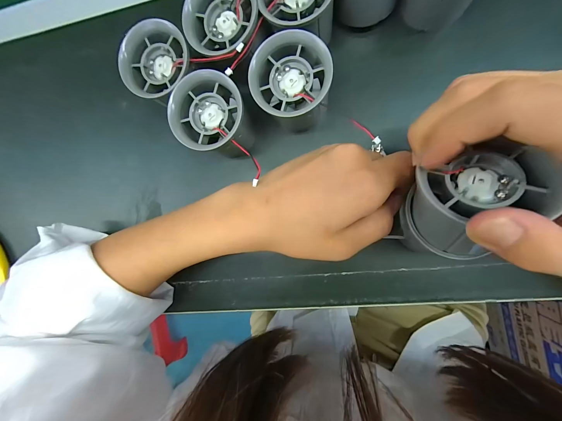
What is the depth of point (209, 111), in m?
0.177
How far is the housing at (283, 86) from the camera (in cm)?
19.8
